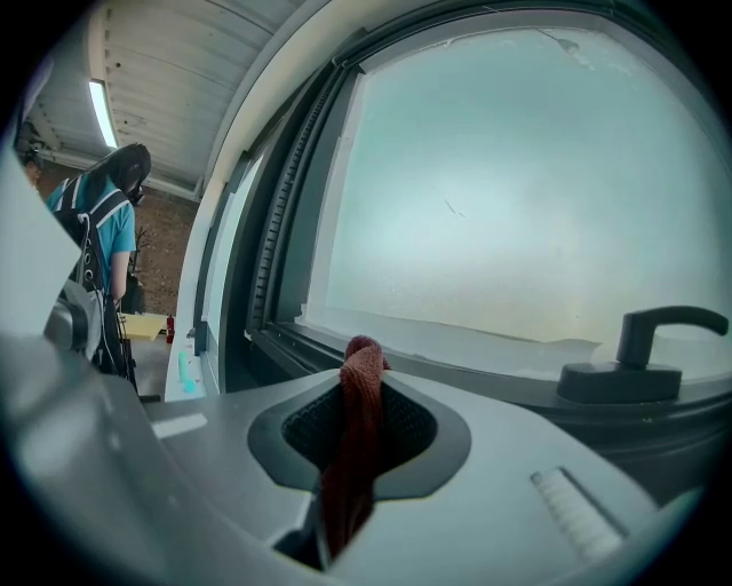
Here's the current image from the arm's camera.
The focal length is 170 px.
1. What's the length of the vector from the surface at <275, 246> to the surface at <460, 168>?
It comes to 27.1 cm.
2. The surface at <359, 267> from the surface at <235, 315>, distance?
Roughly 21.0 cm.
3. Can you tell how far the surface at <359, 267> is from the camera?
About 22.8 cm from the camera.
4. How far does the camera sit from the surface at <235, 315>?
About 23.2 cm from the camera.
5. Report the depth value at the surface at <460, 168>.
It's 16.0 cm away.
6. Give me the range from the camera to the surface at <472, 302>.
That's 14.0 cm.
